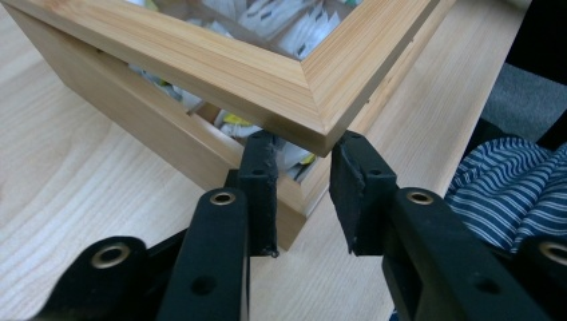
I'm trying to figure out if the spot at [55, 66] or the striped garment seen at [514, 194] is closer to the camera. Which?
The spot at [55, 66].

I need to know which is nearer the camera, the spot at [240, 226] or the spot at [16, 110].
The spot at [240, 226].

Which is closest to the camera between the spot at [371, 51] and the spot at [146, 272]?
The spot at [146, 272].

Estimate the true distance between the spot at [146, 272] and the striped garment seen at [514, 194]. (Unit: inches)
11.8 in.

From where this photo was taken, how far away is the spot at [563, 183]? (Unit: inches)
10.0 in.

